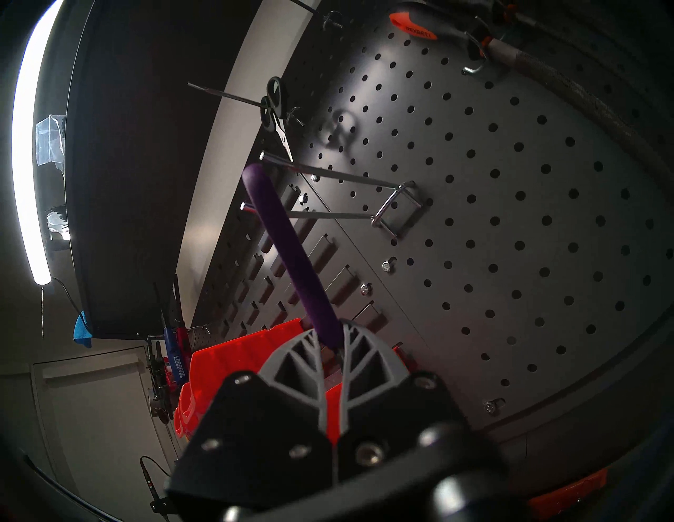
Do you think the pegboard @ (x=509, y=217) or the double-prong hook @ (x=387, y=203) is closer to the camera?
pegboard

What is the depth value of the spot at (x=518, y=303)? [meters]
0.18

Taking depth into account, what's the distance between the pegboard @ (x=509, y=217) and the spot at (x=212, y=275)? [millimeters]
596

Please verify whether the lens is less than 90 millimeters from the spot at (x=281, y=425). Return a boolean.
true

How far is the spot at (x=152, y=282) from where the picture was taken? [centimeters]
80

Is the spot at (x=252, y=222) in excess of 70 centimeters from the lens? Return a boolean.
false

